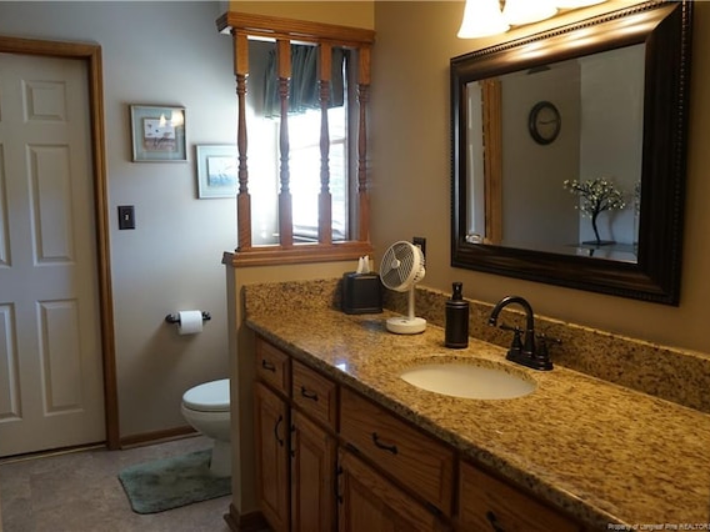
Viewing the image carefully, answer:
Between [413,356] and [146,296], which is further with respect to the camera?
[146,296]

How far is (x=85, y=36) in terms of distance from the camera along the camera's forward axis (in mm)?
3001

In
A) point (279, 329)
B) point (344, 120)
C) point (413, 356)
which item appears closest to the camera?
point (413, 356)

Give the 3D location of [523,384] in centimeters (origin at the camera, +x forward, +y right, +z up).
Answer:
(162, 44, -31)

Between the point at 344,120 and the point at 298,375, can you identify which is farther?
the point at 344,120

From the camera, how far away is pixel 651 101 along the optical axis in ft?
4.63

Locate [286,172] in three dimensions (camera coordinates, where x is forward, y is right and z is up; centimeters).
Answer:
(241, -27, 37)

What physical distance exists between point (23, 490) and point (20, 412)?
47 centimetres

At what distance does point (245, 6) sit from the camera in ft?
7.32

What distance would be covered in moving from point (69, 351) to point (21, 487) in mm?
691

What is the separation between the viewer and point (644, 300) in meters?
1.47

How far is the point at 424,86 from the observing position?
2197mm

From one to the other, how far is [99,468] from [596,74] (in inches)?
112

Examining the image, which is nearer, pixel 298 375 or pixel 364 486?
pixel 364 486

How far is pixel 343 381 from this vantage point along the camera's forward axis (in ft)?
5.39

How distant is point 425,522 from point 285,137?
1.55 m

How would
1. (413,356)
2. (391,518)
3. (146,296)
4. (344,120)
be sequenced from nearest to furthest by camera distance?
(391,518), (413,356), (344,120), (146,296)

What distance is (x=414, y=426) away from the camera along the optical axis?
138cm

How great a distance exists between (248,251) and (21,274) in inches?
58.0

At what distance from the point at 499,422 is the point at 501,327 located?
586 millimetres

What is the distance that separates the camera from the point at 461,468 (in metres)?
1.24

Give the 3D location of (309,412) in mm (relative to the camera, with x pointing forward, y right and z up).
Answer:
(1904, -142, -457)

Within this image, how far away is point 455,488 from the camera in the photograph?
1.26 meters
